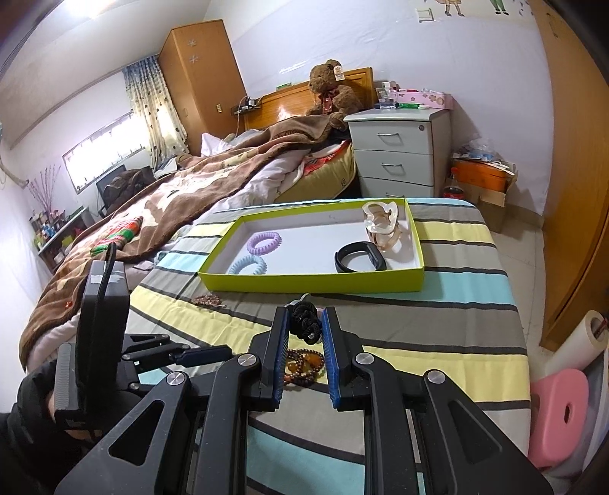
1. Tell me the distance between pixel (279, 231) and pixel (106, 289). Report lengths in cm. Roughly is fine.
31 cm
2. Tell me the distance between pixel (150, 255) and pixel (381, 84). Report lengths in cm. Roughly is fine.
148 cm
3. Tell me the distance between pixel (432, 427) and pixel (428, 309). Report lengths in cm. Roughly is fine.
18 cm
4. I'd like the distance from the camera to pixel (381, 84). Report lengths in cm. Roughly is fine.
109 cm
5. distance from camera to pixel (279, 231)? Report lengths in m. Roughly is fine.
0.39 m
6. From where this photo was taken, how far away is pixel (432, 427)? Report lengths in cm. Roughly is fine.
5 cm
